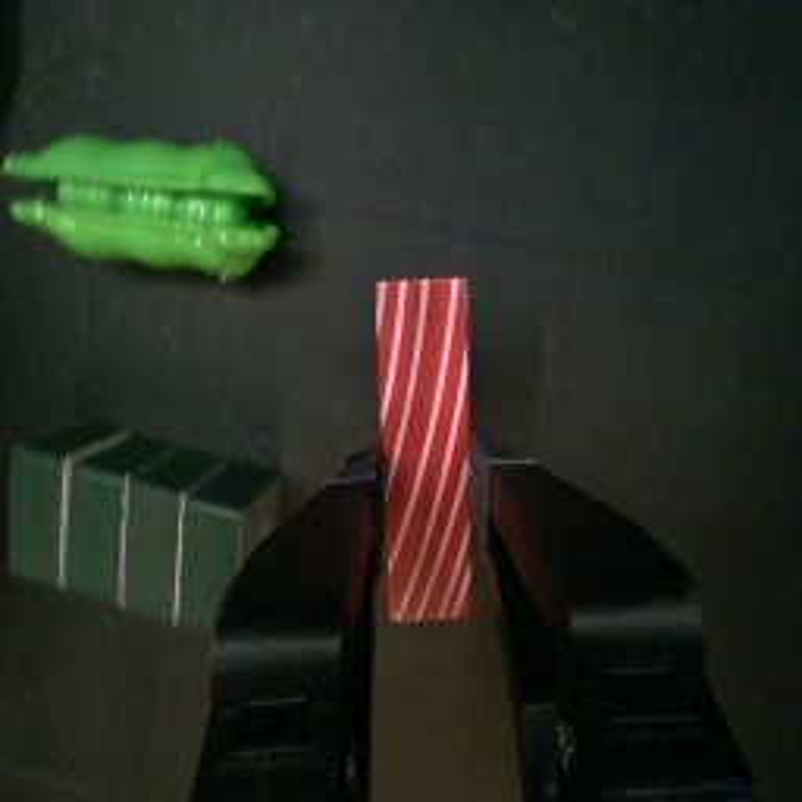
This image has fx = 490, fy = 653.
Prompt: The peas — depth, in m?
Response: Looks like 0.170 m.

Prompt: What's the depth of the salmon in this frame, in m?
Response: The depth is 0.128 m.

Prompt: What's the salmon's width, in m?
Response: I'd put it at 0.023 m.

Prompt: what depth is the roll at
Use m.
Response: I'd say 0.170 m.

